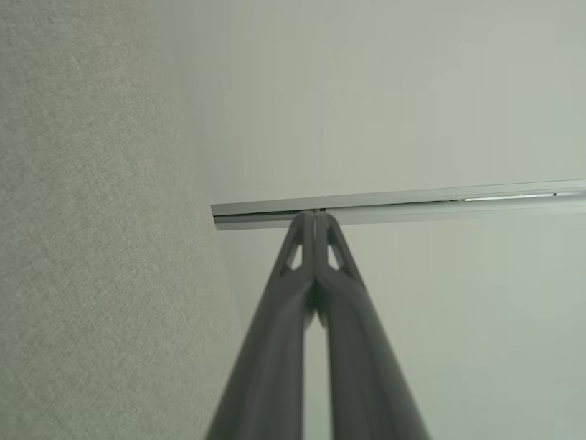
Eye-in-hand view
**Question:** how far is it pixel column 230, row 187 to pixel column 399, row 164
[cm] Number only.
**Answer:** 34.6

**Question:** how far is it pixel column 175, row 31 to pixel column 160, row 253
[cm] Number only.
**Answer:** 48.2

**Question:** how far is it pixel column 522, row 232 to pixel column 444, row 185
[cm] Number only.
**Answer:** 20.2

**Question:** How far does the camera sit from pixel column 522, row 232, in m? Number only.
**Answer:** 0.701

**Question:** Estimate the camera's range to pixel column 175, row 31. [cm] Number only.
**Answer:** 61.0

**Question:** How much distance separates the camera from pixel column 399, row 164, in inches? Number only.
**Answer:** 26.7

